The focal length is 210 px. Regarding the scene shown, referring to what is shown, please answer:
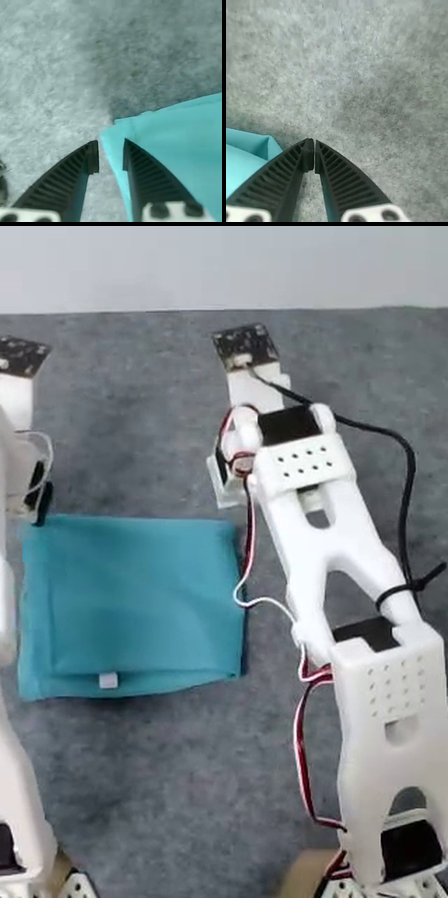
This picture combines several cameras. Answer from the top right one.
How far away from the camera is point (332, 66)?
164 mm

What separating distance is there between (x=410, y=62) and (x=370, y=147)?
0.073m

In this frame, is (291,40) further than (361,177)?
Yes

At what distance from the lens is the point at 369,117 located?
0.169 m

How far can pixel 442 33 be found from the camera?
164mm

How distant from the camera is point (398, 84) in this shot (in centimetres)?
16.7

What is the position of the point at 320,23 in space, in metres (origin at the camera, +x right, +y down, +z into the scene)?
(-0.013, -0.067, 0.161)

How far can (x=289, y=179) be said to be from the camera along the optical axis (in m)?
0.094

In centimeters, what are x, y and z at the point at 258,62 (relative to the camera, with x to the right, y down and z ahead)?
(-6.2, -3.9, 16.3)

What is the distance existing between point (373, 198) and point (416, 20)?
0.137 m

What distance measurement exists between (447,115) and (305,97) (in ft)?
0.367

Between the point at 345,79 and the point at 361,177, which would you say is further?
the point at 345,79

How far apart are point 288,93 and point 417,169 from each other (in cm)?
12.0

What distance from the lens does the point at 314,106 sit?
167 mm

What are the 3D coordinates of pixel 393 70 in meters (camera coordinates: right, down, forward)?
(0.044, -0.032, 0.166)

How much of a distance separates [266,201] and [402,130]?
4.80 inches

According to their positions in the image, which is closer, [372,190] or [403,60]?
[372,190]

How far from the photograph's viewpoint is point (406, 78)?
0.547 ft

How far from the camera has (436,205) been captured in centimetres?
17.7

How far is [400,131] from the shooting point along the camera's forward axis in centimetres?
17.1

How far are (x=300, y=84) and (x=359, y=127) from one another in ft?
0.191
